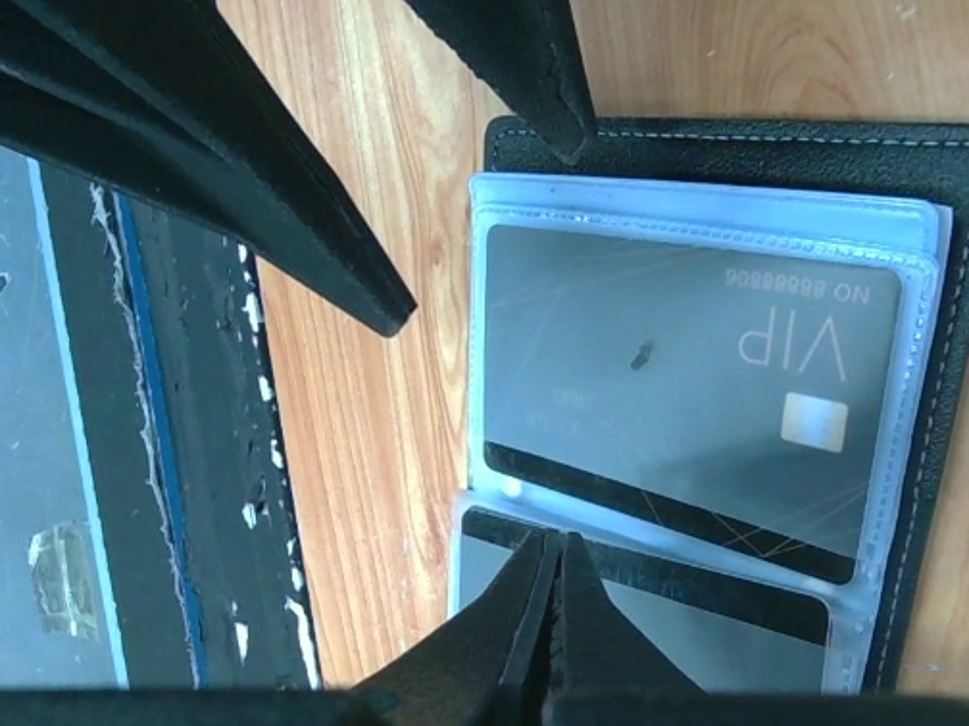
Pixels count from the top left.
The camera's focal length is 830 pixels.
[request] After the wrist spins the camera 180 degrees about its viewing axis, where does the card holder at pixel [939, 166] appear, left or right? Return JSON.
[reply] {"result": "left"}
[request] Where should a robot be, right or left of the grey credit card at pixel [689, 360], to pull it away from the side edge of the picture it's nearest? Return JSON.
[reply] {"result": "left"}
